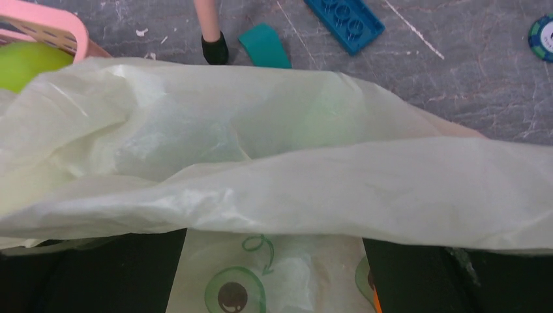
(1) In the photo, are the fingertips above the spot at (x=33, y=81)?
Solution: no
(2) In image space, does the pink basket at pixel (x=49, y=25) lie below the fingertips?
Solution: no
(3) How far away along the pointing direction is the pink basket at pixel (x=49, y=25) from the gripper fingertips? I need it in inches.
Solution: 3.0
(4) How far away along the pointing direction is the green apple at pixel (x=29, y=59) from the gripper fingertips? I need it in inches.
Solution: 2.8
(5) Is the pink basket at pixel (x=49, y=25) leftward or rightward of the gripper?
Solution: left
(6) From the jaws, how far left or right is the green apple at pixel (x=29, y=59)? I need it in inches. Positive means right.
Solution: -5.8
